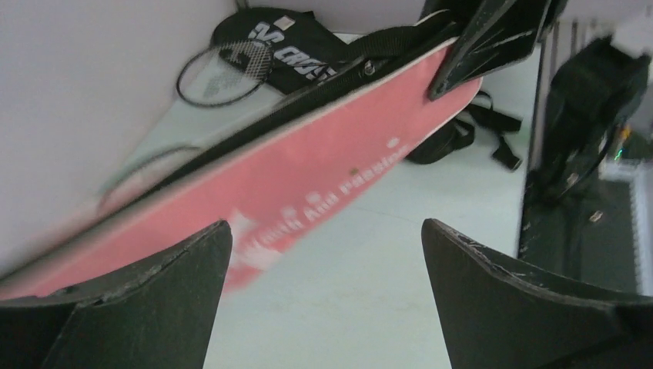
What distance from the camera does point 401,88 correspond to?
0.733 feet

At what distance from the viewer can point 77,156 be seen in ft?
1.962

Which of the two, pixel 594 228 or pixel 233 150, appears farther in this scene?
pixel 594 228

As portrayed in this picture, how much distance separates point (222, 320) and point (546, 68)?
668mm

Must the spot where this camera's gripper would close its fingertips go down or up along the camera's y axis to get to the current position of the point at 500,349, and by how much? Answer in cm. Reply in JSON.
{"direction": "down", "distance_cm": 2.2}

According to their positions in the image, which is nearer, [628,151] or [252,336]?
[252,336]

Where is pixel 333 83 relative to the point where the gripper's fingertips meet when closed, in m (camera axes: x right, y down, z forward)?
(0.005, -0.084, 0.064)

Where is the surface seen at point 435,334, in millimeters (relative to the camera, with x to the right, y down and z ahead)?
(123, 173, 380)

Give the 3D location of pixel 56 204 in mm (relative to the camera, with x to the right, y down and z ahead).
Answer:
(-483, 33, 581)

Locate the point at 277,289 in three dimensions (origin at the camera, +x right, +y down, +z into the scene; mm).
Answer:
(-69, 141, 447)

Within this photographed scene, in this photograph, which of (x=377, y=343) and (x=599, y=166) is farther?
(x=599, y=166)

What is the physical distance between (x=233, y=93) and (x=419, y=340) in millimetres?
582

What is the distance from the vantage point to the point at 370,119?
0.232 m

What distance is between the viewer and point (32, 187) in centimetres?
54.5

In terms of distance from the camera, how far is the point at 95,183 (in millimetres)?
634

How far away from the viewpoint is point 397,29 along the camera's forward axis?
0.686 feet

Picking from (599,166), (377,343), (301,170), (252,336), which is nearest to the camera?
(301,170)

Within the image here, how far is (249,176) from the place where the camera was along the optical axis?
0.732ft

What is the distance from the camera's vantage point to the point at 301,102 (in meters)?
0.215

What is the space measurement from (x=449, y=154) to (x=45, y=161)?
0.668m

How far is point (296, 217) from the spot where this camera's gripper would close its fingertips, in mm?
121

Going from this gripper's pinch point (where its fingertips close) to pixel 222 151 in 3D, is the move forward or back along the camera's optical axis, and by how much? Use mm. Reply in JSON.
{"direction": "forward", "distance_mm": 65}

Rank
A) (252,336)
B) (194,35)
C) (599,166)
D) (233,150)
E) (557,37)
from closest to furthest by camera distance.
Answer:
(233,150) < (252,336) < (599,166) < (557,37) < (194,35)

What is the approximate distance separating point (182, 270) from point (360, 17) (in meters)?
0.818

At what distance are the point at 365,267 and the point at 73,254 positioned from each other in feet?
1.053

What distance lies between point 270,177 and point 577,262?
38.7 cm

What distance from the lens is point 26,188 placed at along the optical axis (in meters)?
0.538
